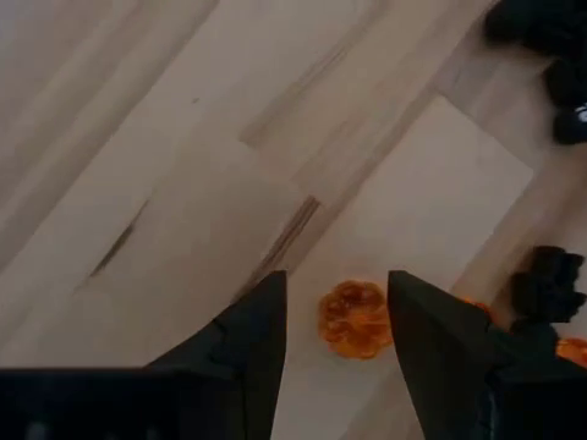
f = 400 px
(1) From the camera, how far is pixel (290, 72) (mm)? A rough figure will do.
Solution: 126 mm
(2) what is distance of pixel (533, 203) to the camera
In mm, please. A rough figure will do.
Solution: 125 mm
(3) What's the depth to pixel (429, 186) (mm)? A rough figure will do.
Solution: 125 mm
